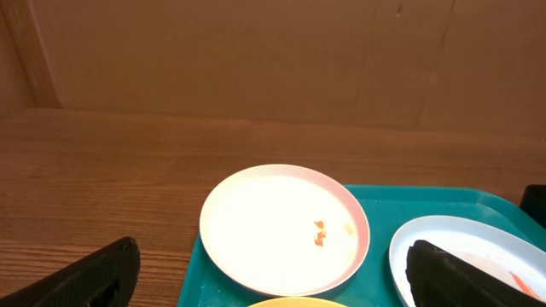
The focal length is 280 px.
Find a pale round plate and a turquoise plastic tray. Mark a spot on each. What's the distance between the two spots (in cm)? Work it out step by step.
Pale round plate: at (279, 205), depth: about 35.3 cm
Turquoise plastic tray: at (393, 204), depth: about 38.5 cm
Offset in the image plane: about 16.0 cm
Depth offset = 38.5 - 35.3 = 3.2 cm
Distance = sqrt(offset in the image plane^2 + depth offset^2) = sqrt(16.0^2 + 3.2^2) = 16.3 cm
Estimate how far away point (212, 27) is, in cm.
53.4
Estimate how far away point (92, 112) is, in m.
0.607
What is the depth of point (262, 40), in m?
0.543
